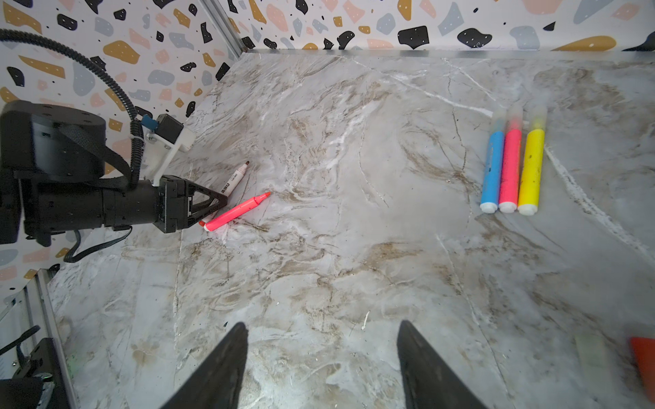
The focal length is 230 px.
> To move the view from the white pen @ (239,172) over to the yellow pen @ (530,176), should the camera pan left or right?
Right
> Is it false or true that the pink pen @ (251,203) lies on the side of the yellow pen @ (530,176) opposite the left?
False
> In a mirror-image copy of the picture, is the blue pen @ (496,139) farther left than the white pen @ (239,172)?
Yes
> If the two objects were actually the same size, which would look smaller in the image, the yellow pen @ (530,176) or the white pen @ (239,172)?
The white pen
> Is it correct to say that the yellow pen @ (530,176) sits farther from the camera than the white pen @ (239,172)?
No
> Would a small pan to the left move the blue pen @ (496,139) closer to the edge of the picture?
Yes
